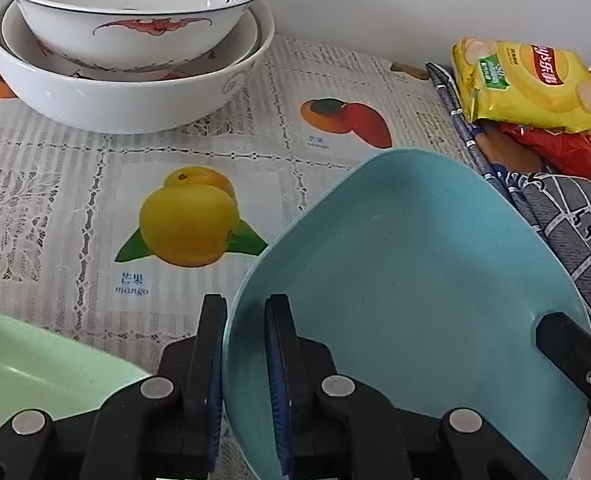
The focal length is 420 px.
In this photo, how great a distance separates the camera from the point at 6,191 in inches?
7.74

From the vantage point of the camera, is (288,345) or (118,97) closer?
(288,345)

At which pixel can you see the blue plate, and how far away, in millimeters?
(406, 273), 160 millimeters

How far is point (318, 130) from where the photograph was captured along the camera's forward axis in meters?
0.313

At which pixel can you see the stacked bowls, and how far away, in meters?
(129,30), 0.175 meters

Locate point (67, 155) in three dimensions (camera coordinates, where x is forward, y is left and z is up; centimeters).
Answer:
(22.4, 13.9, 5.0)

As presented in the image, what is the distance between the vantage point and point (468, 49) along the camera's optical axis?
15.13 inches

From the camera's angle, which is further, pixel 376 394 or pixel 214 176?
pixel 214 176

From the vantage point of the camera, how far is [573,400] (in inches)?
5.52

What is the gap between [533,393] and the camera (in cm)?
15.3

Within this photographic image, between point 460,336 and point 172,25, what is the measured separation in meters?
0.197

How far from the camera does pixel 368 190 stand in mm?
153

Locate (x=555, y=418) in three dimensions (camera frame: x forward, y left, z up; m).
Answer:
(0.140, -0.112, -0.077)

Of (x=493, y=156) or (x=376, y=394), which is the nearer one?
(x=376, y=394)

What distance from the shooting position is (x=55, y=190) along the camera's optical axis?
0.684 feet

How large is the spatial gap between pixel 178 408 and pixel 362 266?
9.4cm

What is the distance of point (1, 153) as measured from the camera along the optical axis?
20.6cm

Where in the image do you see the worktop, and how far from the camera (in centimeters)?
(13,192), 19.8 centimeters

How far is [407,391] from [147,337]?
123 millimetres

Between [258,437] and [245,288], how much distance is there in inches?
1.71
